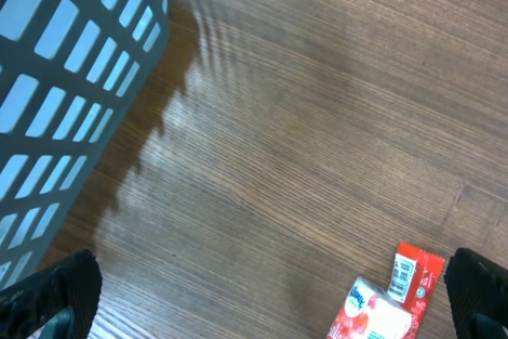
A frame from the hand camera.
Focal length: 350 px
If you want to line up with the red stick packet, is it a left or a right move?
=> Right.
What distance is the red stick packet from the camera at, in centimeters?
=> About 26.9 centimeters.
In the eye-in-hand camera, how far vertically is the red stick packet from the gripper's approach line, in centimeters?
=> 13.4 centimeters down.
